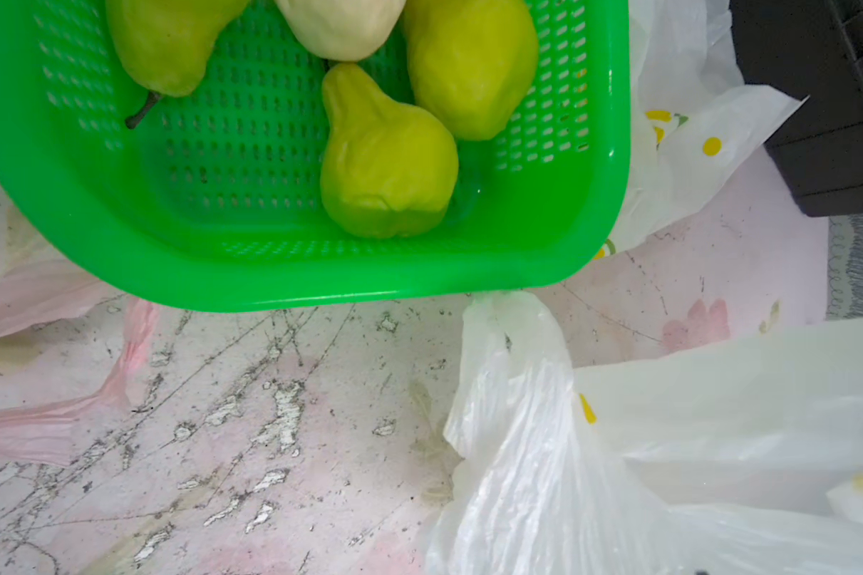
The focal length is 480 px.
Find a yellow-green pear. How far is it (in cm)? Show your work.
Position in the image: (390, 165)
Edges: (325, 150), (456, 152)
Apparent size = sqrt((456 - 325)^2 + (152 - 150)^2) = 131 px
True size: about 6.4 cm
Depth = focal length * true size / apparent size = 480 * 6.4 / 131 = 23.5 cm
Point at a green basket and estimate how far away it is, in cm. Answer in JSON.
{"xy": [181, 207], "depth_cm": 24.1}
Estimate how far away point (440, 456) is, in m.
0.326
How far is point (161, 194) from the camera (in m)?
0.236
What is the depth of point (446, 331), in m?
0.323
